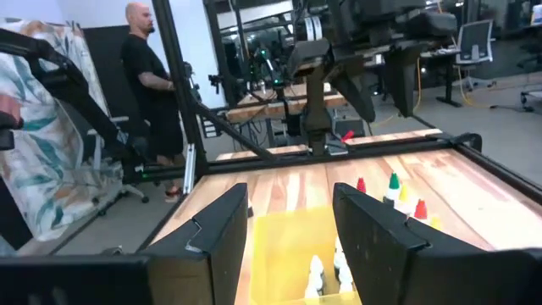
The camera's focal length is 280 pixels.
How far forward of the tool tip is the yellow tray at 294,234, along the tool axis? No need to be exact. Tell me briefly.
Answer: Approximately 12 inches.
Do the fingers need to come up or go down in the wrist cam's view to aim at the yellow tray at 294,234? Answer in a sentence.
Answer: Head down to aim at the yellow tray at 294,234.
